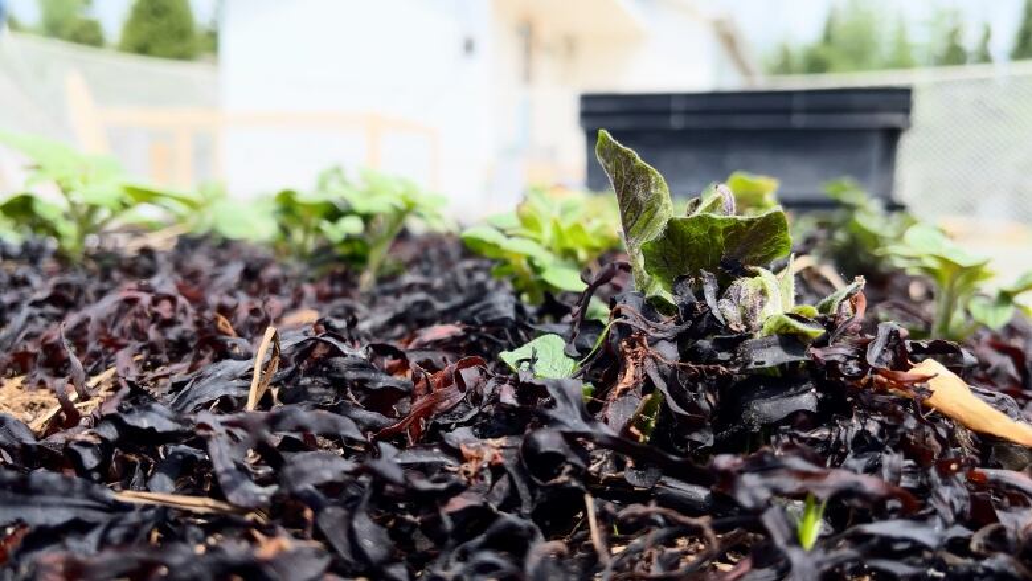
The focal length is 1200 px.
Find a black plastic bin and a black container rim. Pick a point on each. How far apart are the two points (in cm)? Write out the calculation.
Black plastic bin: pixel (758, 138), depth ≈ 158.2 cm
Black container rim: pixel (750, 102), depth ≈ 158.5 cm
Offset in the image plane ≈ 4.8 cm
Depth offset = 158.5 − 158.2 = 0.3 cm
Distance = √(offset in the image plane² + depth offset²) = √(4.8² + 0.3²) = 4.8 cm
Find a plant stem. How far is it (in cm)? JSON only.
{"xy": [381, 250], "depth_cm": 89.3}
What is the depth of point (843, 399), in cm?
50.4
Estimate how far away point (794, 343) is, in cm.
49.9
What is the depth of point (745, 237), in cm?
52.9
